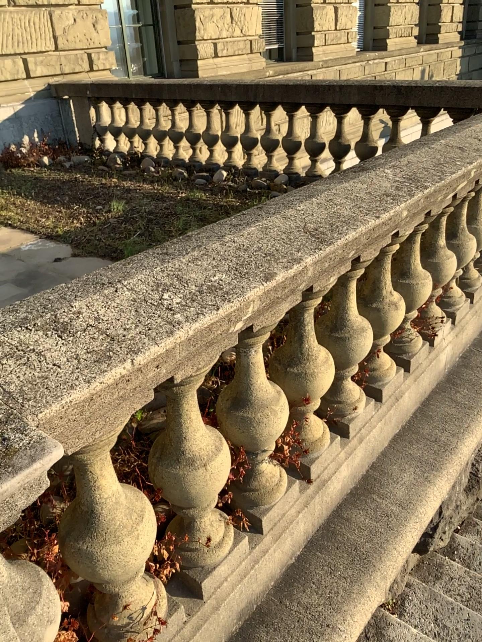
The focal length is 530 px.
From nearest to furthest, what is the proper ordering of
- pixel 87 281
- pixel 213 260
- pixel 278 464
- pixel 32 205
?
pixel 87 281 < pixel 213 260 < pixel 278 464 < pixel 32 205

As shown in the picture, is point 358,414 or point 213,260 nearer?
point 213,260

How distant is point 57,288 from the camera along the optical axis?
1.01 meters

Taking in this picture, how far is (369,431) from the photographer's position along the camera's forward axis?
6.53 ft

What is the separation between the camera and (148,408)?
1488mm

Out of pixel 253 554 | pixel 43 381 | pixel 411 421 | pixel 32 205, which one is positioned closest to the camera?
pixel 43 381

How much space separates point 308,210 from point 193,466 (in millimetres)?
682

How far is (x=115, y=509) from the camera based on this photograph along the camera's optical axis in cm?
110

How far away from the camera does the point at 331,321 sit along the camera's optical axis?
1.84 meters

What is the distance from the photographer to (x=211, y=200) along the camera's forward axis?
4172 mm

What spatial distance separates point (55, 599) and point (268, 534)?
0.71 metres

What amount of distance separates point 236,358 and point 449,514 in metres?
2.17

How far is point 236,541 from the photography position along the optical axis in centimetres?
147

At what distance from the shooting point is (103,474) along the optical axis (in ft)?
3.50

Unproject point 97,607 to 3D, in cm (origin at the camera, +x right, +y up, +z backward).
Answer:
(-32, -65, -119)

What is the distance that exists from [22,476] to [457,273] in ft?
7.23

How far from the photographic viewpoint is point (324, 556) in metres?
1.68

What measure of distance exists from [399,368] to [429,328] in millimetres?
312

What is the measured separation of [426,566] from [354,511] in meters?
0.93

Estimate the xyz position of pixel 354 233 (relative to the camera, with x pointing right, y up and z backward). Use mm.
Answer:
(281, 199, -1314)

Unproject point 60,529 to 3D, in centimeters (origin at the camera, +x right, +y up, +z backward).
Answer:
(-37, -45, -111)

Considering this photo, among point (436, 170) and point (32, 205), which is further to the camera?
point (32, 205)

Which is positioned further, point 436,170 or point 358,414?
point 358,414
